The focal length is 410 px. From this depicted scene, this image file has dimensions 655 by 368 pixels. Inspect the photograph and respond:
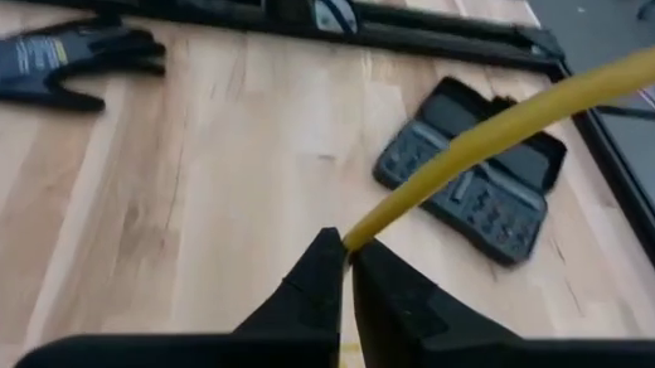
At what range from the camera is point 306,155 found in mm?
388

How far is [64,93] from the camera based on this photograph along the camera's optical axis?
1.155 feet

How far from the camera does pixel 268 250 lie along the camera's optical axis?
0.33m

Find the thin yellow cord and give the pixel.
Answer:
(496, 132)

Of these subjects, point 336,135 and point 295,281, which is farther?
point 336,135

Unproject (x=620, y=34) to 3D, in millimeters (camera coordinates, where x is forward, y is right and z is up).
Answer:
(2362, 1659, 848)

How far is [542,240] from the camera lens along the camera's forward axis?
398mm

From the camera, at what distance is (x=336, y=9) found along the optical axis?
473mm

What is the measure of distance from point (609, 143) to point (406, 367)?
52.4 centimetres

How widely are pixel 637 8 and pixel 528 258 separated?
10.158ft

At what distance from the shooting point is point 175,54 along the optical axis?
0.42m

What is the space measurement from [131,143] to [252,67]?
15.5 centimetres

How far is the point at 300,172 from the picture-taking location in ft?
1.23

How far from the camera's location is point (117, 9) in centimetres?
43.1

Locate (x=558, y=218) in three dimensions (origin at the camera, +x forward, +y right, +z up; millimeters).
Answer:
(419, 232, -35)

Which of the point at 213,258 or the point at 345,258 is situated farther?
the point at 213,258

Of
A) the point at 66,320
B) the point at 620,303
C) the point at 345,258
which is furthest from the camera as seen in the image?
the point at 620,303

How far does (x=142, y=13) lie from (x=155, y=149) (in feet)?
0.61
